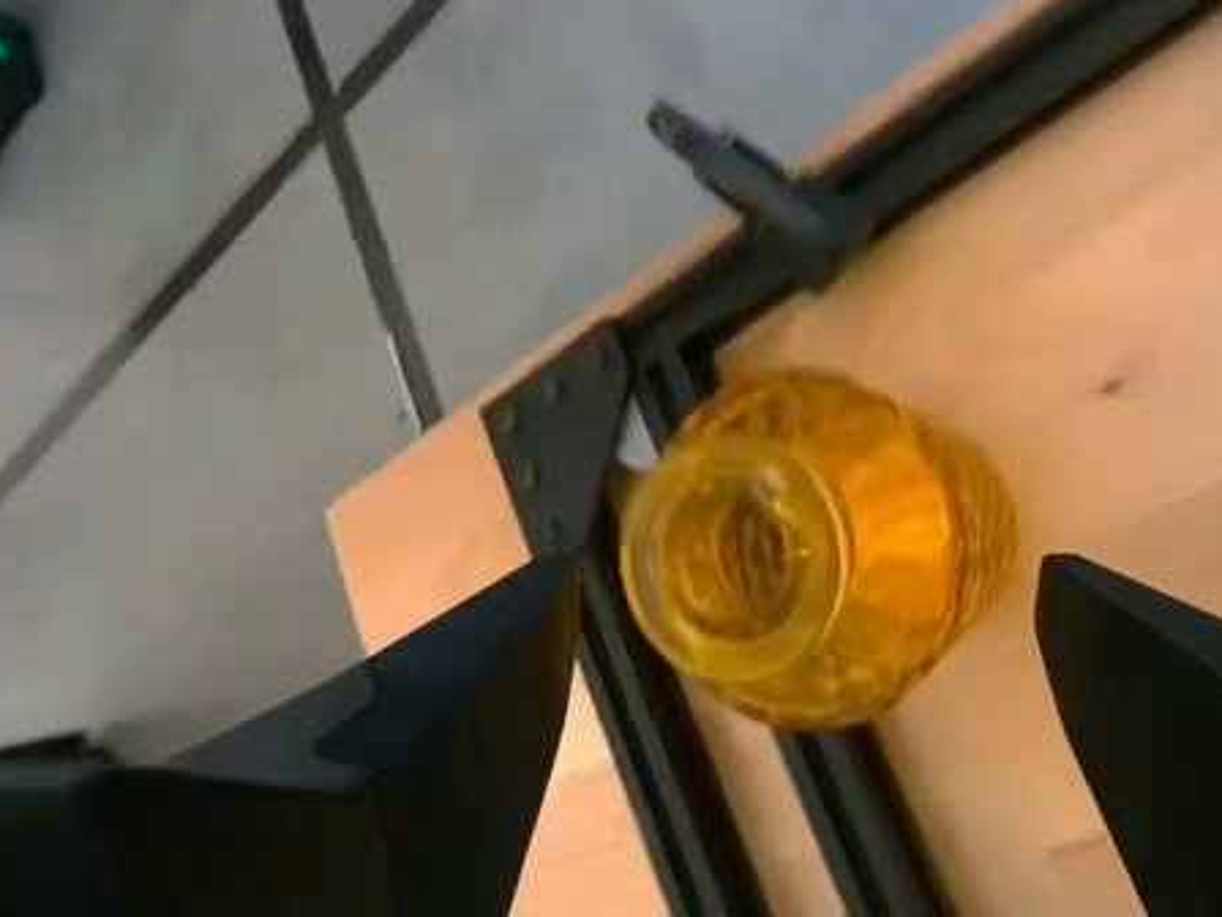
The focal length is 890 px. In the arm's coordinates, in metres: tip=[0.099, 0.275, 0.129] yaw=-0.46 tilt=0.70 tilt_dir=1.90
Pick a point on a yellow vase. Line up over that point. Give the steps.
Yellow vase: at (819, 536)
Where the gripper would land: (955, 575)
Offset right in the picture ≈ -0.017 m
Offset up in the picture ≈ 0.007 m
Picture right, in the arm's axes = (cos(yaw), sin(yaw)) = (cos(-0.46), sin(-0.46)) = (0.896, -0.444)
Picture up, in the arm's axes = (-sin(yaw), cos(yaw)) = (0.444, 0.896)
Move = offset right × picture right + offset up × picture up = -0.017 × (0.896, -0.444) + 0.007 × (0.444, 0.896) = (-0.012, 0.014) m
Target = tip + move = (0.099, 0.275) + (-0.012, 0.014) = (0.087, 0.289) m
Length of the move = √((-0.012)² + 0.014²) = 0.018 m
Already lined up (within 0.02 m)? 0.018 < 0.02, so yes
